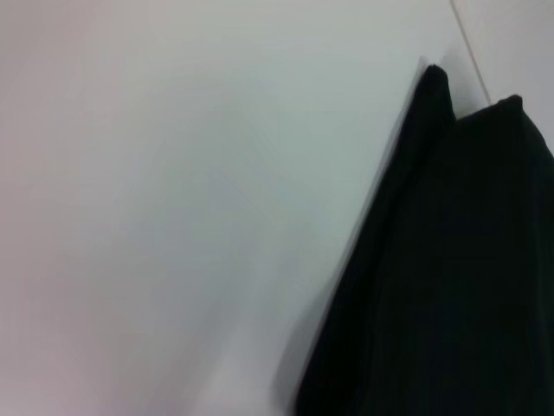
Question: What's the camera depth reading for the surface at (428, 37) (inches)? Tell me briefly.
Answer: Maybe 11.0 in.

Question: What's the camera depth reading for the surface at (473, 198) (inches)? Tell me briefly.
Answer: Maybe 10.4 in.

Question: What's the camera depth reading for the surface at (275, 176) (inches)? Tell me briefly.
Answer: Maybe 7.2 in.

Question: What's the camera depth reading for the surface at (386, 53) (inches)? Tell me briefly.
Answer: Maybe 9.7 in.

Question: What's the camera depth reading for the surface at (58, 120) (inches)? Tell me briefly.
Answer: Maybe 5.0 in.

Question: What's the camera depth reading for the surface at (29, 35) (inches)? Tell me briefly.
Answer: Maybe 4.8 in.

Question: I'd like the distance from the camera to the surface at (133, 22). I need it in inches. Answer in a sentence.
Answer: The surface at (133, 22) sits about 5.6 in away.

